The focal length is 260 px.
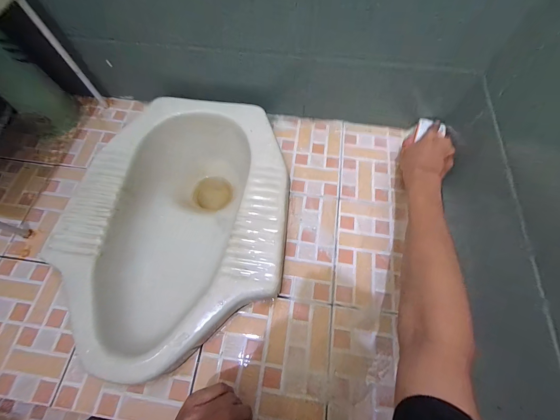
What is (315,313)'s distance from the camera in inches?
16.78

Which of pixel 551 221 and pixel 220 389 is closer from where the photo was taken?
pixel 220 389

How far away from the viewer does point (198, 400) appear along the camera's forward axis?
297mm

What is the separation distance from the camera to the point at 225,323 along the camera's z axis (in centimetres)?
41.6

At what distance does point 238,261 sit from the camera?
1.345 ft

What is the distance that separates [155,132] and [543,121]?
0.666 m

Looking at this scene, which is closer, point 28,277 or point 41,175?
point 28,277

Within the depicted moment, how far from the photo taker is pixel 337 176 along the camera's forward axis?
1.761 feet

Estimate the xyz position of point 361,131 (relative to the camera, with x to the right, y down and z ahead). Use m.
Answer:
(0.185, -0.179, 0.589)

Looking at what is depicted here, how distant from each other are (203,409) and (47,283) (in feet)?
1.220

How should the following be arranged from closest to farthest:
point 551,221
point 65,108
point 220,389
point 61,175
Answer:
point 220,389, point 551,221, point 61,175, point 65,108

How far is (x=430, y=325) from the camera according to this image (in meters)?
0.272

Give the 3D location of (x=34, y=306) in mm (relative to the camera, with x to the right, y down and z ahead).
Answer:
(-428, 169, 443)

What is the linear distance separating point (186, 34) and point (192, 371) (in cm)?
64.4

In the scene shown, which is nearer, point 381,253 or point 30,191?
point 381,253

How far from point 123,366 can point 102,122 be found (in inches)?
20.93

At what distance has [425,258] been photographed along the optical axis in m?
0.313

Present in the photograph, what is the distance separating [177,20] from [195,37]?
0.044 metres

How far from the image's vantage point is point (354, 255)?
46.8 centimetres

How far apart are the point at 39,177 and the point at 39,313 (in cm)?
28.9

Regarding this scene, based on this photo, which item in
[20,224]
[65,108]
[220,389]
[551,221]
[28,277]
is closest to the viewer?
[220,389]

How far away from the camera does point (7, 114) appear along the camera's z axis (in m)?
0.538

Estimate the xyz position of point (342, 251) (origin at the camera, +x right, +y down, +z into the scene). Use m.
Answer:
(0.114, 0.076, 0.470)
